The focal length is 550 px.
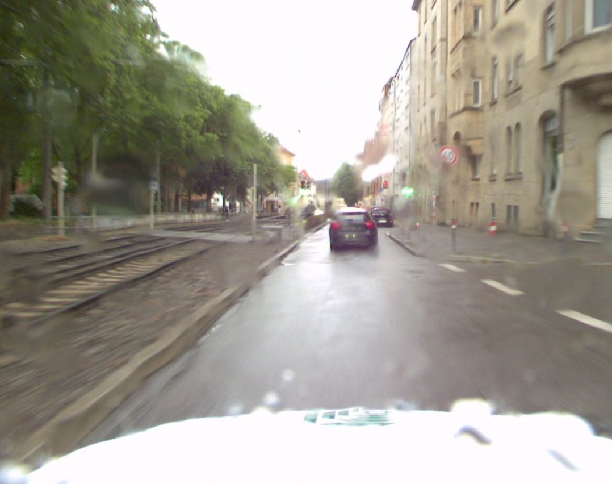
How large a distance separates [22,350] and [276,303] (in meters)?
3.68

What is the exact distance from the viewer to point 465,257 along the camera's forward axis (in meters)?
13.2

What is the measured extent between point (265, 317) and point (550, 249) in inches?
368

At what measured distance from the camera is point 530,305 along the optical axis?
8.23m

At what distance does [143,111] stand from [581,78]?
32542 mm

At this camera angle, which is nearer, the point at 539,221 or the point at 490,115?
the point at 539,221

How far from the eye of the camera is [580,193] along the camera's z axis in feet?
48.9

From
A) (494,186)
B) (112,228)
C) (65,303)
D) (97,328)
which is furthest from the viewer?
(112,228)

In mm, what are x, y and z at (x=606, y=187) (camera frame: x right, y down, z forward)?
(8342, -1490, 14624)

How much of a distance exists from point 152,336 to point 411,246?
41.1ft

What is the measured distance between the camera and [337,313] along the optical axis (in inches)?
311

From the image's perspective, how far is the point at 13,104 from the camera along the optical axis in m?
29.0

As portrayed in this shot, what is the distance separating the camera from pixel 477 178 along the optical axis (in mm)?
26292

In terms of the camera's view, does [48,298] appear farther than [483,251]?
No

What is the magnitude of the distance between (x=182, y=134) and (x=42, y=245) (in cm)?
2044

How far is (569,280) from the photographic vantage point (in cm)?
986

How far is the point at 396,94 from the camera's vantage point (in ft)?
224

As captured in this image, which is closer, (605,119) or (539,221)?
(605,119)

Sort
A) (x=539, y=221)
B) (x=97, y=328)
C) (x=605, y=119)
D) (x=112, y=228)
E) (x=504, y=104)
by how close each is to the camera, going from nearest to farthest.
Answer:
(x=97, y=328), (x=605, y=119), (x=539, y=221), (x=504, y=104), (x=112, y=228)

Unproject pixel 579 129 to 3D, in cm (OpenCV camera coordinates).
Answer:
(770, -313, 1476)

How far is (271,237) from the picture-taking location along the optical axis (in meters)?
21.7

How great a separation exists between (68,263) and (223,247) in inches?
262

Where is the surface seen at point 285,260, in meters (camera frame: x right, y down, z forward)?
(-0.54, 0.49, 15.87)
